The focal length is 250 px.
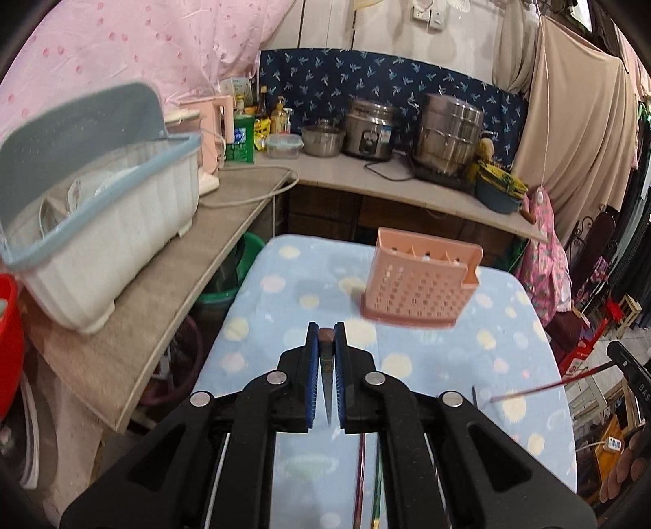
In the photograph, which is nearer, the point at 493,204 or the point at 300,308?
the point at 300,308

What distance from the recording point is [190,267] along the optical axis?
38.1 centimetres

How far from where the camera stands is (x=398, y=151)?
3.997ft

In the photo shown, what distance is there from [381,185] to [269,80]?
89.6cm

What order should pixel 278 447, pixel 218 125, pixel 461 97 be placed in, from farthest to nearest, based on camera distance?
pixel 461 97 → pixel 218 125 → pixel 278 447

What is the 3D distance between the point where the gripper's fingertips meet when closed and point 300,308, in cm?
30.0

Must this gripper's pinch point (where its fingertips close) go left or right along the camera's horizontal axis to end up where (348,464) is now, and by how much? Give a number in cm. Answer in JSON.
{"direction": "right", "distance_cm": 2.7}

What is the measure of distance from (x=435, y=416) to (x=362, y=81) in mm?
1333

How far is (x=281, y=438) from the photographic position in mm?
256

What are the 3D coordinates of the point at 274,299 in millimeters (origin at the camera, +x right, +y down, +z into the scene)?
(-91, 62, 434)

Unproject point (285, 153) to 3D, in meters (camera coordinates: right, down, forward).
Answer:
(-0.160, -0.426, 0.892)

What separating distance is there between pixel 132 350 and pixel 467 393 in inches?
19.55

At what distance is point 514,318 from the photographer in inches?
17.22

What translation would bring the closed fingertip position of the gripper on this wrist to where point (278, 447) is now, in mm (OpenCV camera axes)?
(-60, 193, 116)

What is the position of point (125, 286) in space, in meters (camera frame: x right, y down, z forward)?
(-0.340, 0.038, 0.321)

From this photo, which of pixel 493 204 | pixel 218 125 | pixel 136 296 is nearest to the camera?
pixel 136 296

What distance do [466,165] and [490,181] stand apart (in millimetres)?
146

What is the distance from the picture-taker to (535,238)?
74.1 cm

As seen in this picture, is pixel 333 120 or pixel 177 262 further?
pixel 333 120

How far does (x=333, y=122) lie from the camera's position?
3.875 feet

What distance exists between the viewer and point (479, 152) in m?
0.91

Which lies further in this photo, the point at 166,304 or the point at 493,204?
the point at 493,204

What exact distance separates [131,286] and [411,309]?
475mm

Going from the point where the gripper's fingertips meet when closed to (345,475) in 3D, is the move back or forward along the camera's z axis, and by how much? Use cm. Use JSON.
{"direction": "forward", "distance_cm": 9.3}

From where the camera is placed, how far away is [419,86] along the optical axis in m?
0.94

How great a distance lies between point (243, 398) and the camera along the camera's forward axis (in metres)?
0.06

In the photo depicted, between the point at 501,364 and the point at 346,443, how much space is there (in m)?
0.31
